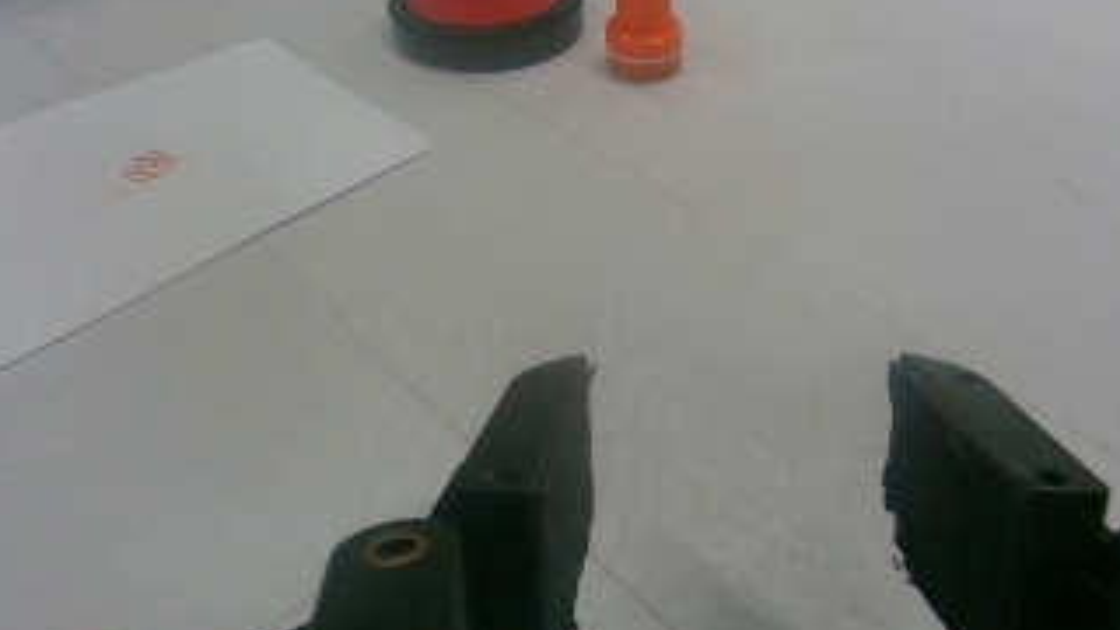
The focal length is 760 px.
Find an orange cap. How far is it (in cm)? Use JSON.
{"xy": [642, 33], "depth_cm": 24.7}
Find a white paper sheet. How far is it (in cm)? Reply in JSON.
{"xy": [96, 197], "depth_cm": 21.1}
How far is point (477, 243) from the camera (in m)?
0.20
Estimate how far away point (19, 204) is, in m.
0.21
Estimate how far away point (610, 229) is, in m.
0.20
